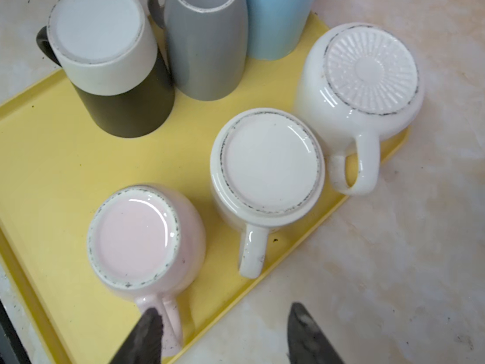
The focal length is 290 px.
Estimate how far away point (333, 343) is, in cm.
25.0
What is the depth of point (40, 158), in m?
0.28
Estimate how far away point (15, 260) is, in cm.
25.4
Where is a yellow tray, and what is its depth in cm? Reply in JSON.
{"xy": [40, 165], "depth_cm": 28.1}
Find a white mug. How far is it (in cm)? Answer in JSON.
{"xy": [361, 87], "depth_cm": 22.0}
